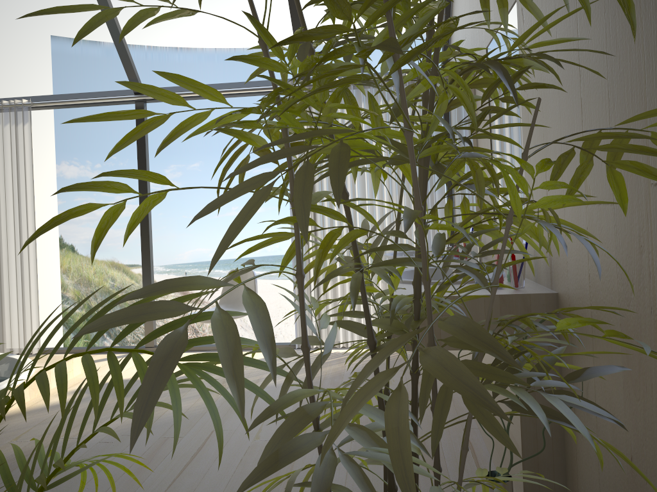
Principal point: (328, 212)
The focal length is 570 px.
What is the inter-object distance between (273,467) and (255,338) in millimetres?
14727

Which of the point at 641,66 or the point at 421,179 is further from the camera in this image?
the point at 641,66

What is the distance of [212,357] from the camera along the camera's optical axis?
757mm

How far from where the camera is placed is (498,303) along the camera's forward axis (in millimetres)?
1816

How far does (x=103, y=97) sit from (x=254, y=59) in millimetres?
4455

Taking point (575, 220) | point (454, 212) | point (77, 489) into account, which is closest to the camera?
point (575, 220)

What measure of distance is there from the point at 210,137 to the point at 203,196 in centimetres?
156

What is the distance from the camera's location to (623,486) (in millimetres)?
1347

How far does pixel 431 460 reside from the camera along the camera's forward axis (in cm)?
239

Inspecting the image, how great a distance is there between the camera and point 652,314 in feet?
3.80

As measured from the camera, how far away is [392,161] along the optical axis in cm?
71

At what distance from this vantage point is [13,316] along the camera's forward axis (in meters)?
4.62

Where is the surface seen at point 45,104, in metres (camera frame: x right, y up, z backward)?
(-2.29, 0.87, -4.58)

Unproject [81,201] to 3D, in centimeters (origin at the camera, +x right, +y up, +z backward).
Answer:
(-587, 25, -1352)

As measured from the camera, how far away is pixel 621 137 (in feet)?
2.04

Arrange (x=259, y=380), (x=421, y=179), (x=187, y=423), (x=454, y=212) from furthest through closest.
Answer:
(x=454, y=212)
(x=259, y=380)
(x=187, y=423)
(x=421, y=179)

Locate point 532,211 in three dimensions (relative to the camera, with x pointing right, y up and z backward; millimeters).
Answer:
(274, 1, -764)

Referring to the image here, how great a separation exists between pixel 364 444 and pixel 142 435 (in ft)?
8.50

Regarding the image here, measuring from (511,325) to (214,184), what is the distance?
14380 mm

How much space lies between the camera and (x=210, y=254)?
48.2 feet

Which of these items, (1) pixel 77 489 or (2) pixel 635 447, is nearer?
(2) pixel 635 447

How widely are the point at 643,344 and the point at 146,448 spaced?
2656mm

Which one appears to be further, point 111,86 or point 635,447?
point 111,86
